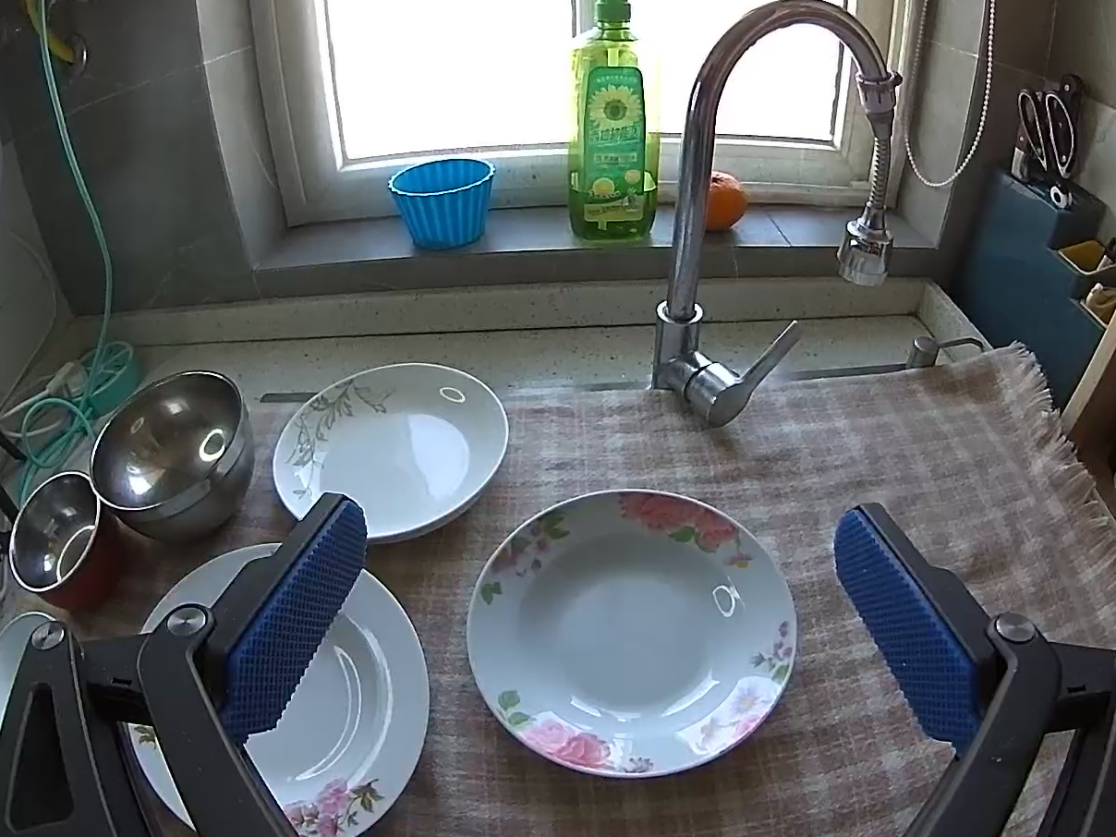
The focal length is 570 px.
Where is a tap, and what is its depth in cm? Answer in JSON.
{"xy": [677, 342], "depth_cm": 45.3}
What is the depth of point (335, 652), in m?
0.273
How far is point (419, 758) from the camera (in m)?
0.236
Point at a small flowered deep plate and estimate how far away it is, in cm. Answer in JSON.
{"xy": [632, 630], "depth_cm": 30.7}
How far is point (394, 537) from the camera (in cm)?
32.5
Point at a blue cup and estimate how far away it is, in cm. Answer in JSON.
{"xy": [442, 200], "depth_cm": 53.5}
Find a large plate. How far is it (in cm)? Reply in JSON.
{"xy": [336, 690], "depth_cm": 25.6}
